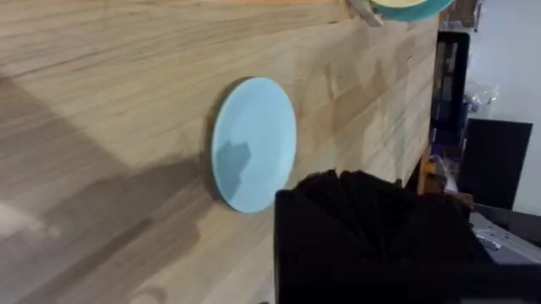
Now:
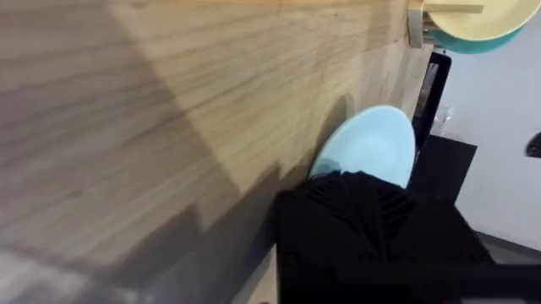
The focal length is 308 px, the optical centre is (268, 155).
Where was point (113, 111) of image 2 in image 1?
out of view
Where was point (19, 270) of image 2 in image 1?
out of view
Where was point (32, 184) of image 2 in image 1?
out of view
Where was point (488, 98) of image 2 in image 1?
[536, 69]
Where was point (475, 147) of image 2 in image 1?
[529, 125]
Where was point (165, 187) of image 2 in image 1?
[15, 124]
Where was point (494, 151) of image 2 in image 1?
out of view
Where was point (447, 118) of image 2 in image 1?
[492, 99]
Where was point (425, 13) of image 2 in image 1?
out of view
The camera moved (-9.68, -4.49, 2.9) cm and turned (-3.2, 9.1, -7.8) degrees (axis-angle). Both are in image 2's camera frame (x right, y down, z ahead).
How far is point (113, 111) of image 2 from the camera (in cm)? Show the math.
Match in image 1: out of view, so can't triangulate
Depth ~ 6.3 cm
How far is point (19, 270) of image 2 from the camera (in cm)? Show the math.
Match in image 1: out of view, so can't triangulate
Depth ~ 5.6 cm
